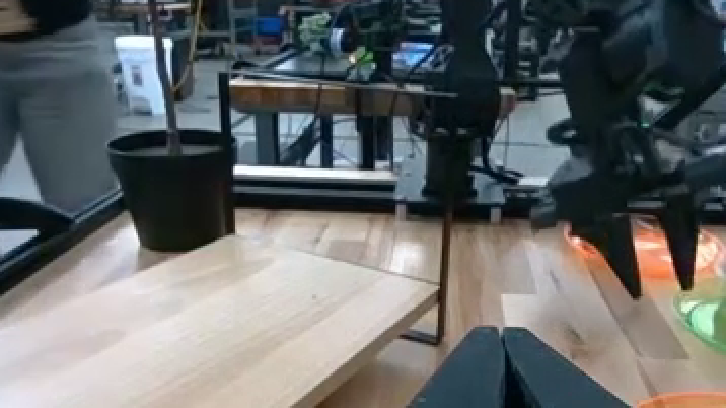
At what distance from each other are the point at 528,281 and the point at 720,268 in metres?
0.203

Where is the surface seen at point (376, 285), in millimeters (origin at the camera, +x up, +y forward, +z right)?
(-59, 478, 10)

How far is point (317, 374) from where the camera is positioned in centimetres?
36.8

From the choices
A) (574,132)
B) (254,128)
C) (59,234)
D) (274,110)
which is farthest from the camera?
(254,128)

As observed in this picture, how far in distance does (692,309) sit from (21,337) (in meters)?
0.492

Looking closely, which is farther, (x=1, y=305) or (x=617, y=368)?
(x=1, y=305)

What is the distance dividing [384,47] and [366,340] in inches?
66.11

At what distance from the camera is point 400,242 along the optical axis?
0.680m

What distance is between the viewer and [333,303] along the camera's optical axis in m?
0.450

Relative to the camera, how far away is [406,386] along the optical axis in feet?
1.416

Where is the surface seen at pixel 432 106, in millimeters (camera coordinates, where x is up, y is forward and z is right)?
(105, 715, 77)

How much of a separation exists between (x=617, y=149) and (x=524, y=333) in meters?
0.413

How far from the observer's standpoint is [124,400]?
1.136 feet

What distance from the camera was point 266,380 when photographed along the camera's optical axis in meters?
0.362

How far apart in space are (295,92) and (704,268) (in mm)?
1331

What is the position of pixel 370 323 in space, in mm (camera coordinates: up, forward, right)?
(-77, 422, 5)

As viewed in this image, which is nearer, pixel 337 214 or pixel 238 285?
pixel 238 285

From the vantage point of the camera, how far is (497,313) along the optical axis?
0.526 metres

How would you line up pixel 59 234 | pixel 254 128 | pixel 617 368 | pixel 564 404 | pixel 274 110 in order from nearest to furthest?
1. pixel 564 404
2. pixel 617 368
3. pixel 59 234
4. pixel 274 110
5. pixel 254 128

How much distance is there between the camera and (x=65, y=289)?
0.582m

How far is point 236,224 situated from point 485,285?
297 mm

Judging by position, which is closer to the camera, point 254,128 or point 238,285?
point 238,285

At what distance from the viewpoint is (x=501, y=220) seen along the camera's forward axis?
74.0cm
